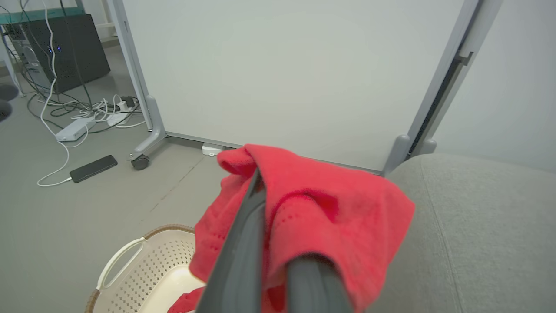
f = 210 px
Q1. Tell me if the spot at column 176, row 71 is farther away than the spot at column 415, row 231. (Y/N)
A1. Y

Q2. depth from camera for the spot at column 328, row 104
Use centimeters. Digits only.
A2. 67.1

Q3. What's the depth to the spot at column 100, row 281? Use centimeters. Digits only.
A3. 36.4

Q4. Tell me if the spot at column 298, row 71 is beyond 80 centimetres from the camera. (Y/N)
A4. N

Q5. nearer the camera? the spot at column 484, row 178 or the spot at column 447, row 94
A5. spot at column 484, row 178

